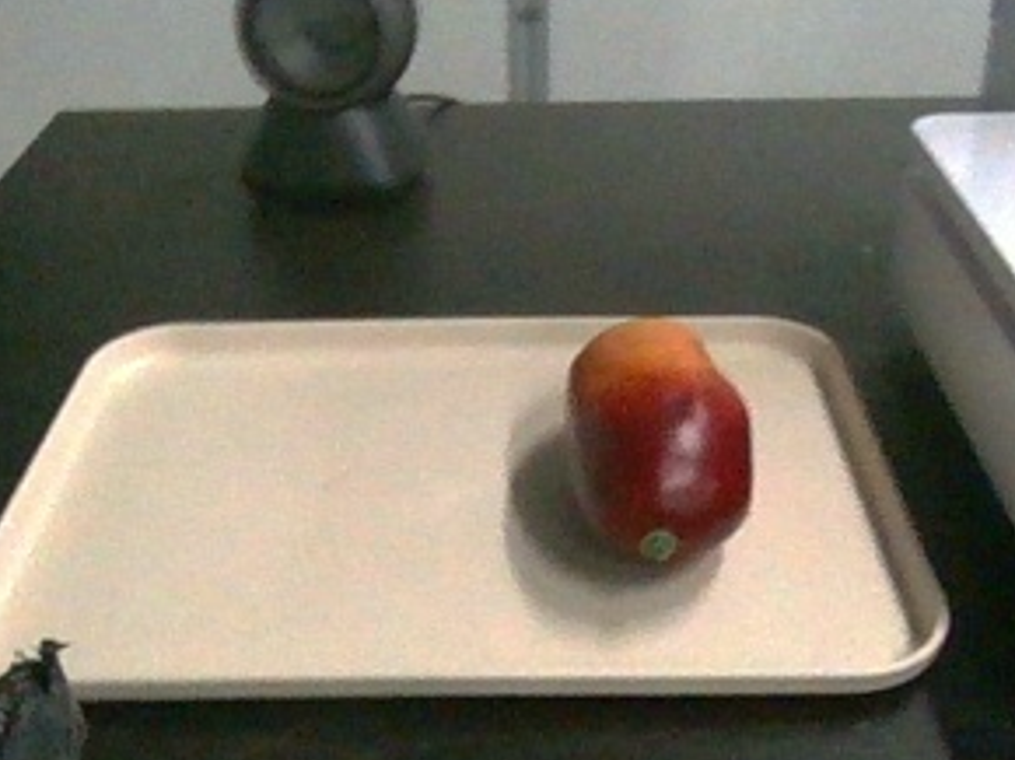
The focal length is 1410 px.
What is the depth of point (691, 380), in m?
0.452
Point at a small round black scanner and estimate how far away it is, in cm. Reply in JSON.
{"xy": [330, 54], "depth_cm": 71.4}
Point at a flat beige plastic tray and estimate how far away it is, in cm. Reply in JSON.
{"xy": [278, 548], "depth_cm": 47.5}
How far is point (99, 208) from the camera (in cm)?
73.8
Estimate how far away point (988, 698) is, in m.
0.406
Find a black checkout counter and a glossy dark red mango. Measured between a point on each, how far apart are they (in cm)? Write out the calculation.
Black checkout counter: pixel (418, 754), depth ≈ 39.6 cm
Glossy dark red mango: pixel (659, 450), depth ≈ 43.2 cm
Gap across the image ≈ 11.1 cm
Depth gap = 43.2 - 39.6 = 3.6 cm
Straight-line distance = √(gap across the image² + depth gap²) = √(11.1² + 3.6²) = 11.7 cm
